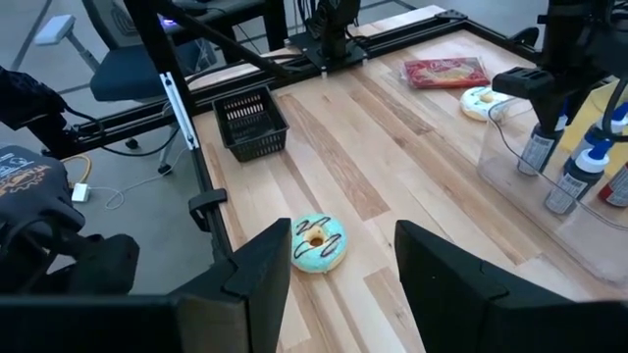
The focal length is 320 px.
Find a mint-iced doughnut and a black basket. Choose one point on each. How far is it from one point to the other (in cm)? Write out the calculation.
Mint-iced doughnut: at (319, 236), depth ~ 42.1 cm
Black basket: at (251, 122), depth ~ 63.9 cm
Difference in the image plane ~ 23.2 cm
Depth difference = 63.9 - 42.1 = 21.8 cm
Distance = sqrt(difference in the image plane**2 + depth difference**2) = sqrt(23.2**2 + 21.8**2) = 31.8 cm
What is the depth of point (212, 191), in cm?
52.1
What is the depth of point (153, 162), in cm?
201.0
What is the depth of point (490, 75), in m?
0.685
